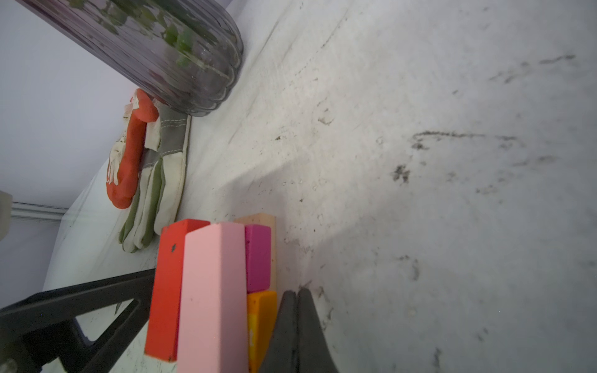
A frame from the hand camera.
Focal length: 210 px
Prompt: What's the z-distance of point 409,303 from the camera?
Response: 83mm

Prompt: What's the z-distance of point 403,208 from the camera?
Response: 93mm

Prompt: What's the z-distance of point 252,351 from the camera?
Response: 89mm

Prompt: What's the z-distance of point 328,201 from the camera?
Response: 115mm

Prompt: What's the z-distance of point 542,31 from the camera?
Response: 79mm

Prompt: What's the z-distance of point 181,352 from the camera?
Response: 89mm

